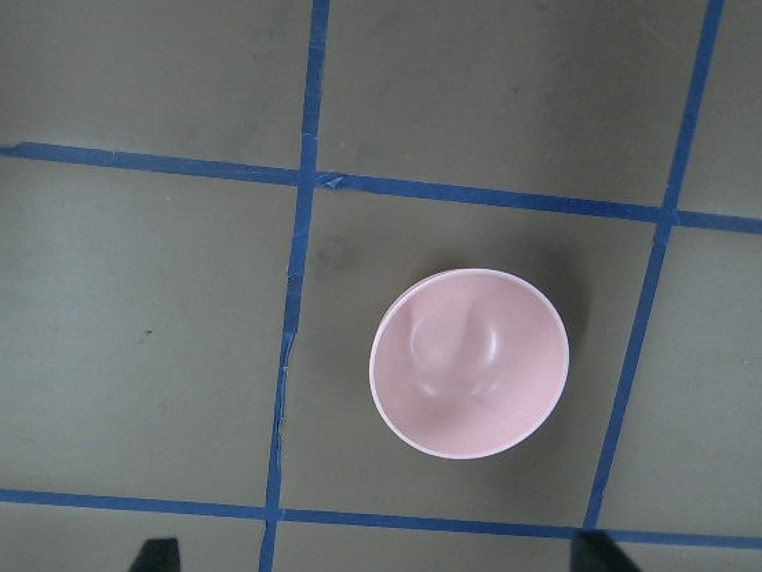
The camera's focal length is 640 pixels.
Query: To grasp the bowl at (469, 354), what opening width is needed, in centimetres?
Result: 11.8 centimetres
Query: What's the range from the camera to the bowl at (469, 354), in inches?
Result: 16.9 inches
